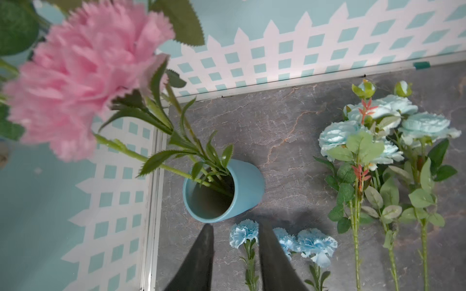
[request] If the arm picks up the teal vase at x=201, y=207 and sets it down on the blue flower at x=316, y=243, is its sideways motion in the image leftward? Answer in JSON.
[reply] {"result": "no"}
[request] Which vertical edge of the picture, right or left, is furthest from the blue flower at x=316, y=243? Answer in JSON.
[reply] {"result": "left"}
